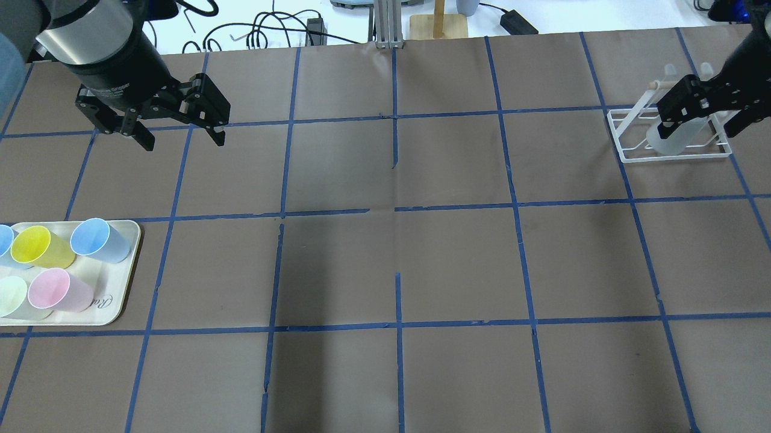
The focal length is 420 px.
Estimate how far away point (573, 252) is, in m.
0.82
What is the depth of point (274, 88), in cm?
103.9
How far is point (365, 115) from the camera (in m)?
0.99
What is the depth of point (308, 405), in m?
0.74
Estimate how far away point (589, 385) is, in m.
0.72
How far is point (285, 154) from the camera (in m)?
0.95
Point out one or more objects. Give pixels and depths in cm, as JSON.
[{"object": "wooden mug tree stand", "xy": [438, 24], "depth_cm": 114.1}, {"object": "pink plastic cup", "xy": [55, 289], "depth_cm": 80.9}, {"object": "pale green plastic cup", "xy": [14, 298], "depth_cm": 80.2}, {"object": "yellow plastic cup", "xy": [34, 244], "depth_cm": 84.1}, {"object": "aluminium frame post", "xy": [388, 13], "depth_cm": 97.2}, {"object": "white serving tray", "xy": [109, 284], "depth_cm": 84.6}]
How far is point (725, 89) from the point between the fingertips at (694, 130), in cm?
10.7
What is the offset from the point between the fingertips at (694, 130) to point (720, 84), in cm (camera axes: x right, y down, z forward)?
-4.1, -3.4, -9.7
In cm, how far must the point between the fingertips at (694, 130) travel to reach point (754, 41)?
16.2
